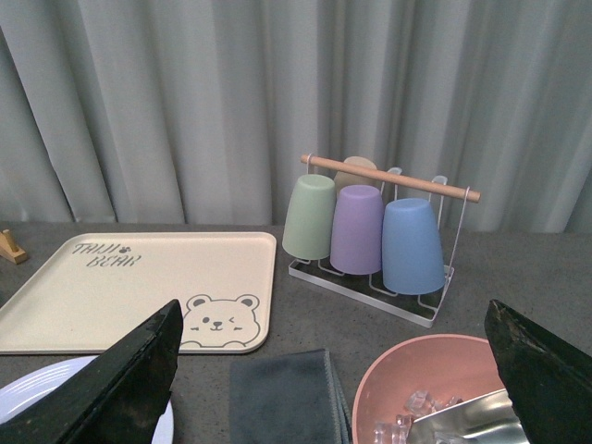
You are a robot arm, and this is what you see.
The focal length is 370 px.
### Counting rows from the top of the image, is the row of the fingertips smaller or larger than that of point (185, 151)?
larger

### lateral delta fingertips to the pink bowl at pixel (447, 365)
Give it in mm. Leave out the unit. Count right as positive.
139

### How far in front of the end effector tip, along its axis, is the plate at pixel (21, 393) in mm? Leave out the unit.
168

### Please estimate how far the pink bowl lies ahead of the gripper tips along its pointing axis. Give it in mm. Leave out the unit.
167

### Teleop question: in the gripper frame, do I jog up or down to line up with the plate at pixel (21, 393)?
down

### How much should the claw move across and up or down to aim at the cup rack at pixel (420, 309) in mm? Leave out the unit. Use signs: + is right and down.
(161, 282)

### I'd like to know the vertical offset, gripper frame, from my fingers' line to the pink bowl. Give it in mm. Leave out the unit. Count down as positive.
227

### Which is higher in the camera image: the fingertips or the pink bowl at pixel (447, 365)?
the fingertips

